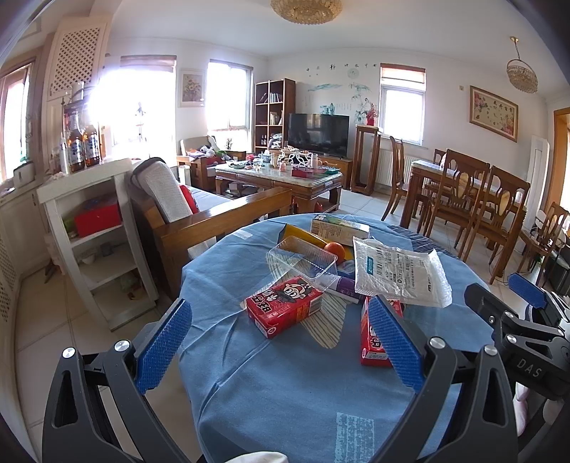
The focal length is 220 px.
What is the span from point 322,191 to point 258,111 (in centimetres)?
312.6

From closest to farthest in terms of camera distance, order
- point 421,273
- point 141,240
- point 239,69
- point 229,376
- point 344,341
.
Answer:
1. point 229,376
2. point 344,341
3. point 421,273
4. point 141,240
5. point 239,69

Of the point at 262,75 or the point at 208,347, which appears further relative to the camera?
the point at 262,75

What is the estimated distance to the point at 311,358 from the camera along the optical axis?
0.215 metres

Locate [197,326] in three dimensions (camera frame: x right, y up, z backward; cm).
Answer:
(-9.9, -10.6, -23.5)

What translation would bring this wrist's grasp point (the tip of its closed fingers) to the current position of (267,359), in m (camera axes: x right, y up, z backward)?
(-0.014, -0.096, -0.079)

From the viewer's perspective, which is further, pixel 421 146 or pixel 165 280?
pixel 421 146

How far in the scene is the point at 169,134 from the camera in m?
2.979

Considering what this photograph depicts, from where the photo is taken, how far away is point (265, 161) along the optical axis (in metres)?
2.691

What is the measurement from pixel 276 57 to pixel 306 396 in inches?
212.86

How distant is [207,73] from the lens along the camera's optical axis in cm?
298.9

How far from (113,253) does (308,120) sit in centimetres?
376.4

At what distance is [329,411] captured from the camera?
0.509ft

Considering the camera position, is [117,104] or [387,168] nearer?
[117,104]

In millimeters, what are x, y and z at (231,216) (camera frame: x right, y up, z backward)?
(-241, 102, -1050)

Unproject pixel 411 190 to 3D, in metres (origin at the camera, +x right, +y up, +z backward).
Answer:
(1.345, 0.482, -1.924)

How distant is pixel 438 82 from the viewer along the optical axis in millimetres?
2157

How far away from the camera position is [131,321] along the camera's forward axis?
3.144 feet

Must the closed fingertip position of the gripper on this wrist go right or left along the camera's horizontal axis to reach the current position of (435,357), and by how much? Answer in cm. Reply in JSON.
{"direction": "right", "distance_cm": 5.3}

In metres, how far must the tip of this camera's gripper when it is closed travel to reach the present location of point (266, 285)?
0.203

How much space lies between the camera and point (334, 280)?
0.314 m

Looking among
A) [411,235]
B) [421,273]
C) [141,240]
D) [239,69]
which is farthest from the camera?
[239,69]

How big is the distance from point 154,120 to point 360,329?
375.8 centimetres

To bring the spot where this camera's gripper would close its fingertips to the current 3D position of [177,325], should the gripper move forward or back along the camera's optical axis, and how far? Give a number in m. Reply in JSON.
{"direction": "back", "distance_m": 0.041}

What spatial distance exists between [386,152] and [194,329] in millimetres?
3769

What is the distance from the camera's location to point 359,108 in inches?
126.95

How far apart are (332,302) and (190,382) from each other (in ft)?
0.701
